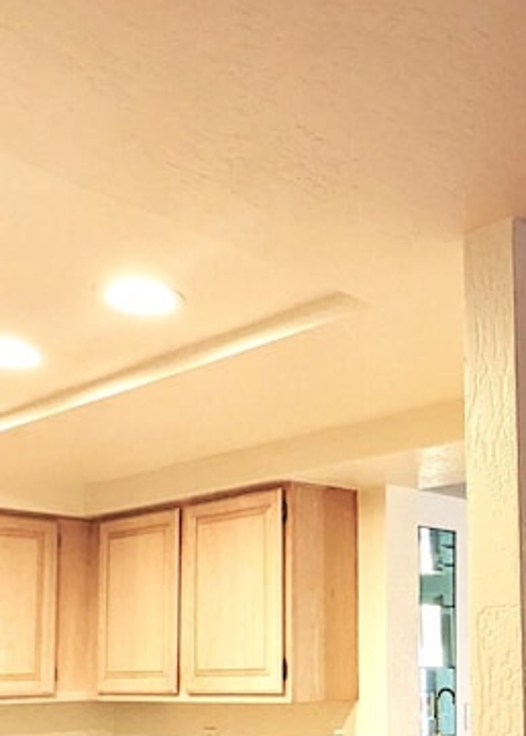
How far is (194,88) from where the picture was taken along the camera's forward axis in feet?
4.54

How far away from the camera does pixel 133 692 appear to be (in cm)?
369

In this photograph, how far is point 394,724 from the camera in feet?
11.0

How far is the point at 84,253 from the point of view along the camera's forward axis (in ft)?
6.35

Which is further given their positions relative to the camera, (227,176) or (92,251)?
(92,251)

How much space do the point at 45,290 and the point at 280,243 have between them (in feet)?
1.73

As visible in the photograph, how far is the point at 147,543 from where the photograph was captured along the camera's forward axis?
3.80 meters

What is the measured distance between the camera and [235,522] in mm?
3528

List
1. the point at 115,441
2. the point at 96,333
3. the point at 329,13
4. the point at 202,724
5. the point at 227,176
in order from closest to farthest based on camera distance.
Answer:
1. the point at 329,13
2. the point at 227,176
3. the point at 96,333
4. the point at 115,441
5. the point at 202,724

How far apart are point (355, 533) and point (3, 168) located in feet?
7.66

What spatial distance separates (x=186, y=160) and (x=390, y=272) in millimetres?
558

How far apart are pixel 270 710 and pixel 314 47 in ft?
9.27

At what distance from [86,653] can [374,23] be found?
3.15 meters

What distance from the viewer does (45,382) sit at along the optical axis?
273 centimetres

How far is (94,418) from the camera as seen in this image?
9.72 ft

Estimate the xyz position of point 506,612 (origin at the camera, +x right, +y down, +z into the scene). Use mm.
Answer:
(381, 384, 1604)

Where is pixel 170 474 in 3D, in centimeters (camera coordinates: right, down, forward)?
(-34, 39, 374)

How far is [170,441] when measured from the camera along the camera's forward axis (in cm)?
330

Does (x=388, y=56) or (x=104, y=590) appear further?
(x=104, y=590)

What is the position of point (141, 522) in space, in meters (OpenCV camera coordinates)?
(-0.46, 0.59, 3.85)

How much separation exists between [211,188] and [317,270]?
0.37 metres

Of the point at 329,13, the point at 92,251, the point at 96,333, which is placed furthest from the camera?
the point at 96,333

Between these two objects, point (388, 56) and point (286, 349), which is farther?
point (286, 349)
